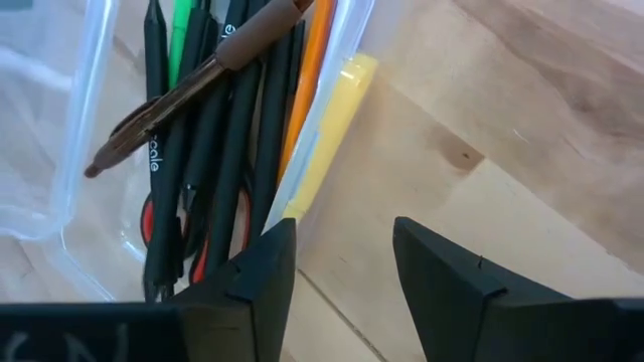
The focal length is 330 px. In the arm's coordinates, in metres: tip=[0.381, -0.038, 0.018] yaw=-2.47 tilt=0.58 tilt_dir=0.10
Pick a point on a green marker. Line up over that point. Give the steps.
Green marker: at (181, 20)
Spot straight below the gripper: (377, 223)
Error right in the picture: about -0.090 m
Error up in the picture: about 0.089 m
Picture right, in the arm's axes = (cos(yaw), sin(yaw)) = (cos(-2.47), sin(-2.47)) = (-0.783, -0.622)
Picture up, in the arm's axes = (-sin(yaw), cos(yaw)) = (0.622, -0.783)
Move = error right * picture right + error up * picture up = -0.090 * (-0.783, -0.622) + 0.089 * (0.622, -0.783) = (0.126, -0.014) m
New position = tip + move = (0.381, -0.038) + (0.126, -0.014) = (0.507, -0.052) m
Length of the move = sqrt(0.126^2 + (-0.014)^2) = 0.127 m
Already lined up (within 0.02 m)? 0.127 >= 0.02, so no
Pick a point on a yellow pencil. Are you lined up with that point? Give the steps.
Yellow pencil: at (327, 121)
Spot straight below the gripper: (377, 223)
Error right in the picture: about -0.018 m
Error up in the picture: about 0.040 m
Picture right, in the arm's axes = (cos(yaw), sin(yaw)) = (cos(-2.47), sin(-2.47)) = (-0.783, -0.622)
Picture up, in the arm's axes = (-sin(yaw), cos(yaw)) = (0.622, -0.783)
Move = error right * picture right + error up * picture up = -0.018 * (-0.783, -0.622) + 0.040 * (0.622, -0.783) = (0.039, -0.020) m
New position = tip + move = (0.381, -0.038) + (0.039, -0.020) = (0.420, -0.058) m
Length of the move = sqrt(0.039^2 + (-0.020)^2) = 0.044 m
Lined up (within 0.02 m)? 0.044 >= 0.02, so no
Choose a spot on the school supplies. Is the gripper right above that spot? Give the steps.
School supplies: at (215, 131)
Spot straight below the gripper: (377, 223)
Error right in the picture: about -0.068 m
Error up in the picture: about 0.037 m
Picture right, in the arm's axes = (cos(yaw), sin(yaw)) = (cos(-2.47), sin(-2.47)) = (-0.783, -0.622)
Picture up, in the arm's axes = (-sin(yaw), cos(yaw)) = (0.622, -0.783)
Move = error right * picture right + error up * picture up = -0.068 * (-0.783, -0.622) + 0.037 * (0.622, -0.783) = (0.076, 0.013) m
New position = tip + move = (0.381, -0.038) + (0.076, 0.013) = (0.457, -0.025) m
Length of the move = sqrt(0.076^2 + 0.013^2) = 0.077 m
Lined up (within 0.02 m)? 0.077 >= 0.02, so no
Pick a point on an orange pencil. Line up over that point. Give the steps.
Orange pencil: at (302, 91)
Spot straight below the gripper: (377, 223)
Error right in the picture: about -0.029 m
Error up in the picture: about 0.052 m
Picture right, in the arm's axes = (cos(yaw), sin(yaw)) = (cos(-2.47), sin(-2.47)) = (-0.783, -0.622)
Picture up, in the arm's axes = (-sin(yaw), cos(yaw)) = (0.622, -0.783)
Move = error right * picture right + error up * picture up = -0.029 * (-0.783, -0.622) + 0.052 * (0.622, -0.783) = (0.055, -0.023) m
New position = tip + move = (0.381, -0.038) + (0.055, -0.023) = (0.436, -0.061) m
Length of the move = sqrt(0.055^2 + (-0.023)^2) = 0.060 m
Already lined up (within 0.02 m)? 0.060 >= 0.02, so no
